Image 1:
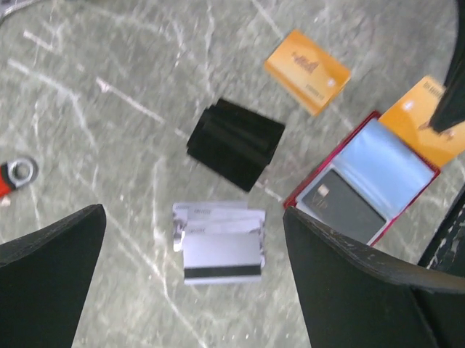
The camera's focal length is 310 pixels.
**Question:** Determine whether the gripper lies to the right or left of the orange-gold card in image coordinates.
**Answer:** left

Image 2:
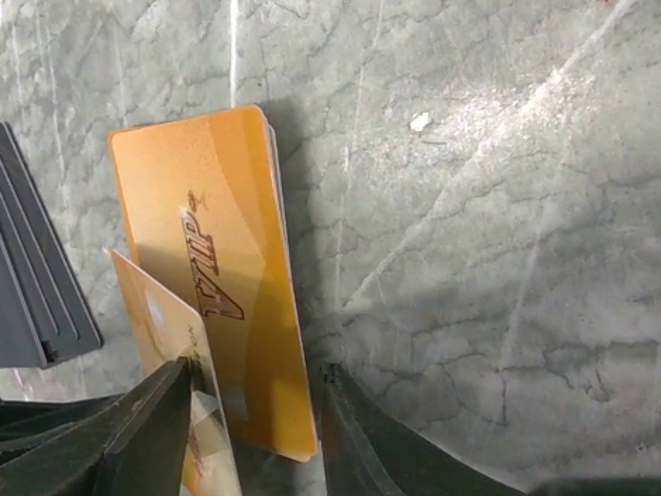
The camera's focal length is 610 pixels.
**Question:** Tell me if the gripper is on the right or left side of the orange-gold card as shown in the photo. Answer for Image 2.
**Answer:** right

